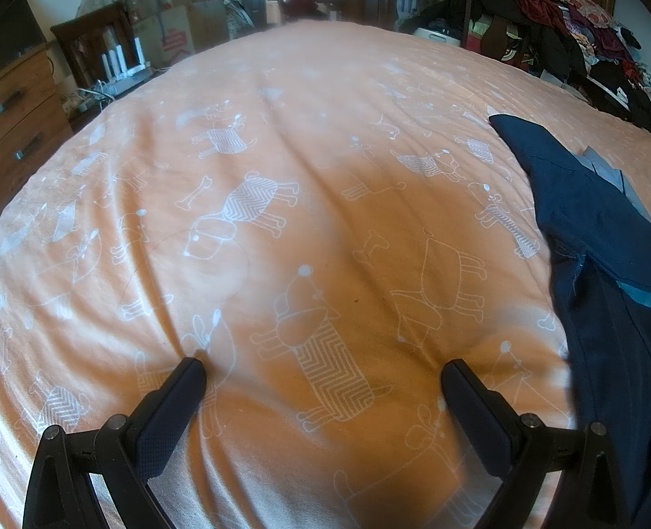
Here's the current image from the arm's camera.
1. In this photo, does the spot at <320, 399> lie less than 5 cm from the point the shot was taken from? (yes/no)
no
2. Does the camera see the spot at <172, 500> from a shorter distance than the spot at <569, 278>? (yes/no)
yes
3. Depth of the spot at <239, 149> from the viewer? Use a full sentence.
The spot at <239, 149> sits 15.7 cm from the camera.
4. How far is the spot at <243, 318> from where the picture was taken? Use a full sentence.
The estimated depth of the spot at <243, 318> from the camera is 9.5 cm.
5. quick q: the spot at <418, 423> under 6 cm from the cam? (yes/no)
no
6. the depth at the spot at <154, 404>? Use a full sentence.
Looking through the camera, the spot at <154, 404> is about 6.3 cm away.
7. I'm wondering how far the spot at <172, 500> is from the spot at <154, 404>. Use a full sentence.
The direct distance between the spot at <154, 404> and the spot at <172, 500> works out to 3.7 cm.
